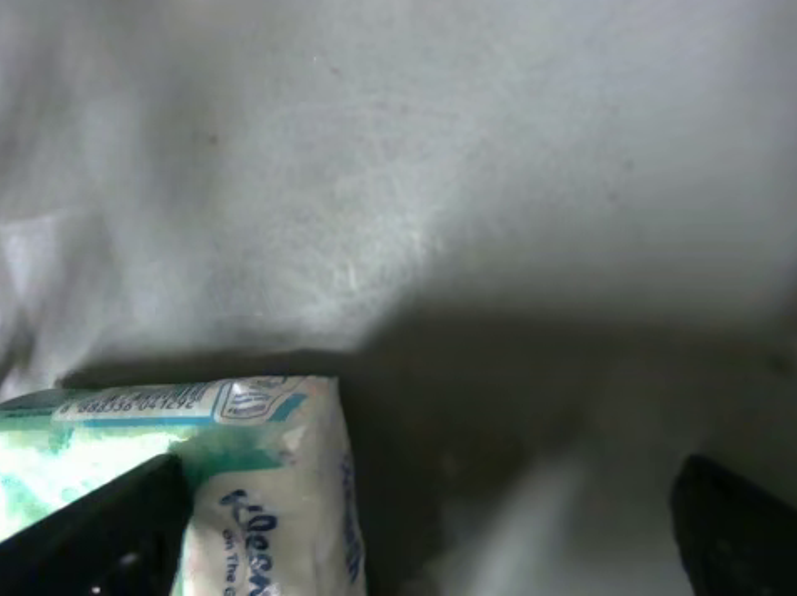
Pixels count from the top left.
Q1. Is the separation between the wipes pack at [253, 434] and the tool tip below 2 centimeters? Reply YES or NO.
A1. NO

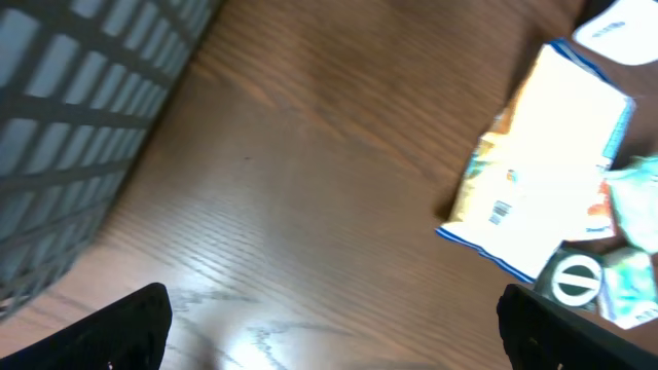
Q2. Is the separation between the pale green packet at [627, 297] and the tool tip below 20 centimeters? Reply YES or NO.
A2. NO

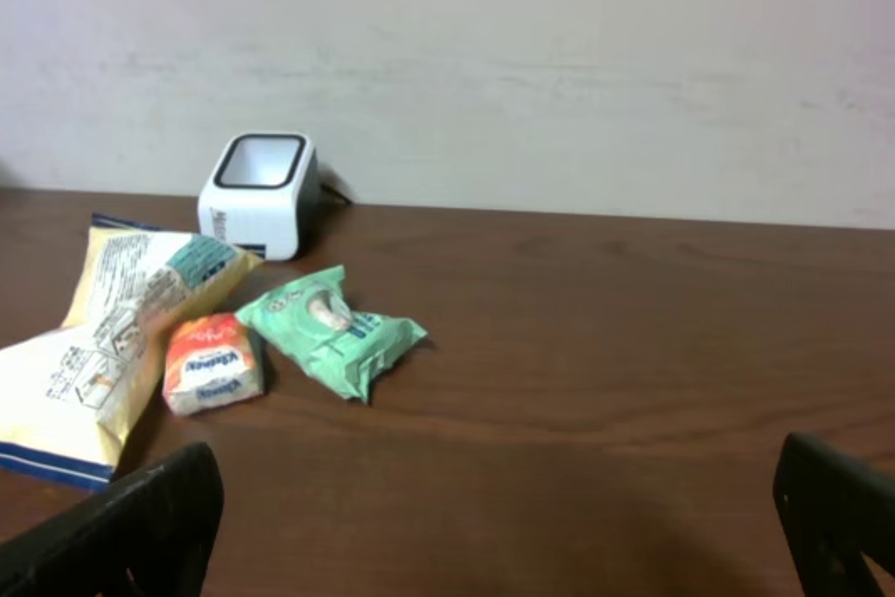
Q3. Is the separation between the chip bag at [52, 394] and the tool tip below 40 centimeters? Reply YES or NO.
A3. YES

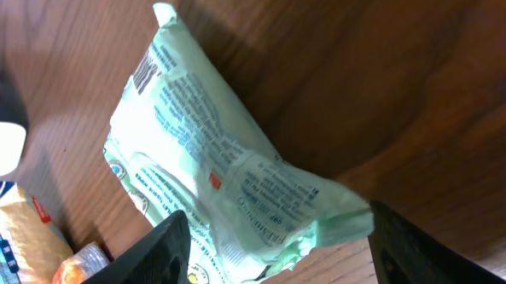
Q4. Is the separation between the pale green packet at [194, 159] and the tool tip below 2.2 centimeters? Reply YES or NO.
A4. NO

